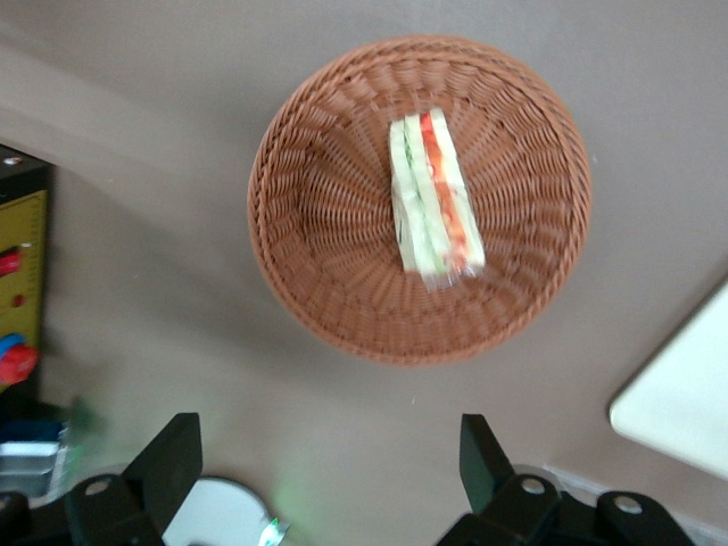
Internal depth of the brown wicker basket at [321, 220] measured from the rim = 4.7cm
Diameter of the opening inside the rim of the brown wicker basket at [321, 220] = 27.4cm
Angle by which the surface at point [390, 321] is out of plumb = 36 deg
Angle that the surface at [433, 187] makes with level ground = 52 deg
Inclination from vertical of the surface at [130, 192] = 90 deg
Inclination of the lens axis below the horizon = 64 deg
